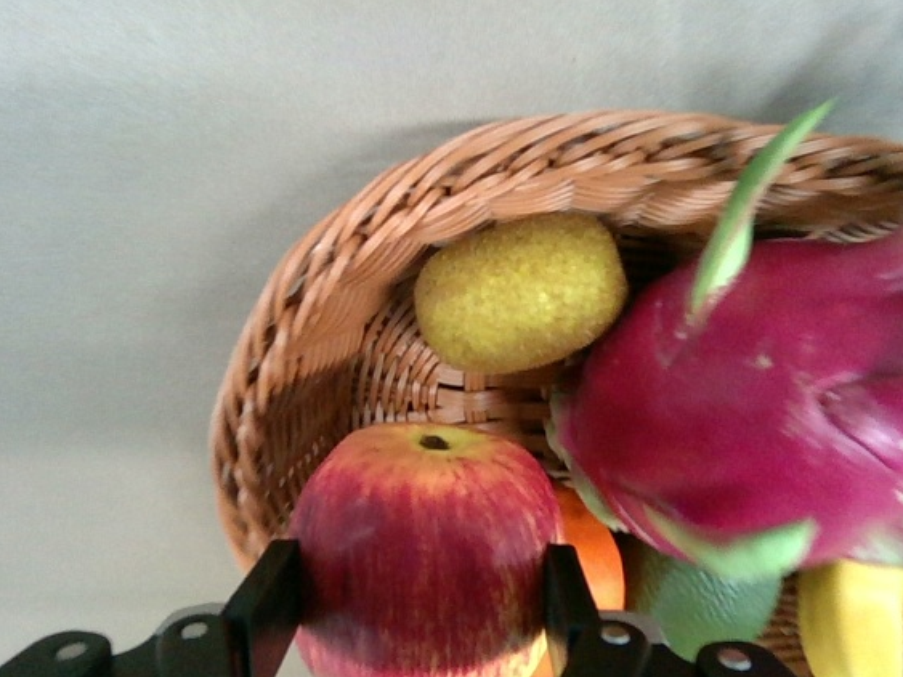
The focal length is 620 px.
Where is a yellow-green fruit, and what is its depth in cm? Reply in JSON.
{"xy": [520, 289], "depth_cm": 17.4}
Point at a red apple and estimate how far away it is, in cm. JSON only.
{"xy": [424, 570], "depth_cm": 13.1}
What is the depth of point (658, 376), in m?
0.17
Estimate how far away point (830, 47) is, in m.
0.21
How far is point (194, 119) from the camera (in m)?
0.22
